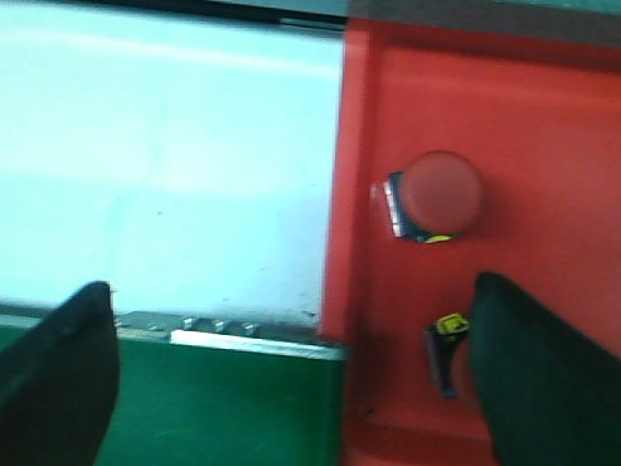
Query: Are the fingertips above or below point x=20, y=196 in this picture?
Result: below
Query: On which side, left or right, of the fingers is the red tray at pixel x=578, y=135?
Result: right
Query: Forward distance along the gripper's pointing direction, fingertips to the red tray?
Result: 0.241 meters
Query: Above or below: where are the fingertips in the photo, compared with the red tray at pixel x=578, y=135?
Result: below
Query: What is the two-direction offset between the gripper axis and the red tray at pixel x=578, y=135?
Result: 0.160 meters to the right and 0.043 meters down
